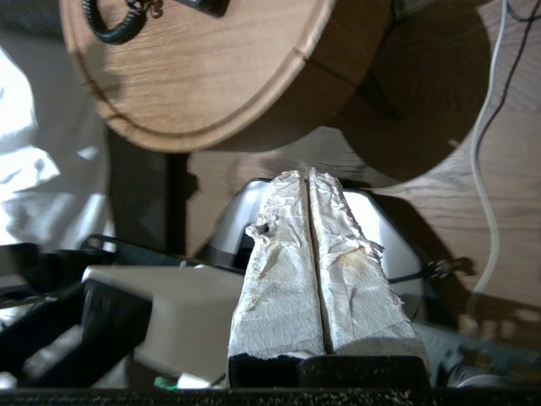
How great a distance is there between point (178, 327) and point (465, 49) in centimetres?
79.2

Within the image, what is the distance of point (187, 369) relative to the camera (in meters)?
0.35

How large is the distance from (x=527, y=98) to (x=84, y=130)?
36.72 inches

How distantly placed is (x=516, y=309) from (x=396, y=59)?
24.24 inches

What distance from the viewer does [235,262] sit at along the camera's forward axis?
796 mm

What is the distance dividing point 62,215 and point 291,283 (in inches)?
34.09

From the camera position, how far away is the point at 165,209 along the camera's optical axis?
109.1 cm

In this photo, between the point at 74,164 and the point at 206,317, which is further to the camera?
the point at 74,164

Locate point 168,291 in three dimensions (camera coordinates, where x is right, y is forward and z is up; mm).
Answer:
(-100, 354, -86)

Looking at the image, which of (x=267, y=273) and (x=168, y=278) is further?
(x=168, y=278)

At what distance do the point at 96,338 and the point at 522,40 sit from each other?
867 millimetres

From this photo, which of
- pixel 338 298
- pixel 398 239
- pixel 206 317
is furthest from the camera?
pixel 398 239

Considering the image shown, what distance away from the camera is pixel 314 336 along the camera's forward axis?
0.245ft

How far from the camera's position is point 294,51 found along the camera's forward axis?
313mm

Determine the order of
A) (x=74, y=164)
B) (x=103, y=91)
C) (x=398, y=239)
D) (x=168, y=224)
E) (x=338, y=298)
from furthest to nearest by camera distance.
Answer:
1. (x=168, y=224)
2. (x=74, y=164)
3. (x=398, y=239)
4. (x=103, y=91)
5. (x=338, y=298)

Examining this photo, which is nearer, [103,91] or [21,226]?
[103,91]

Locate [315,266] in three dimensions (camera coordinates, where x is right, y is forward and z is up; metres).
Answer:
(0.012, 0.093, -0.016)

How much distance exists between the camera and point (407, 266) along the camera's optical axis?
2.104ft

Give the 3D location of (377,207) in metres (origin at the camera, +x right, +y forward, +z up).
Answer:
(0.196, 0.665, -0.007)

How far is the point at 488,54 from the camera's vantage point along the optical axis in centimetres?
73.5

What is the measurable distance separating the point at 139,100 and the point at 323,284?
41.6cm

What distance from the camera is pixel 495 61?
0.73m

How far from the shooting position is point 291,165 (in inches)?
39.77
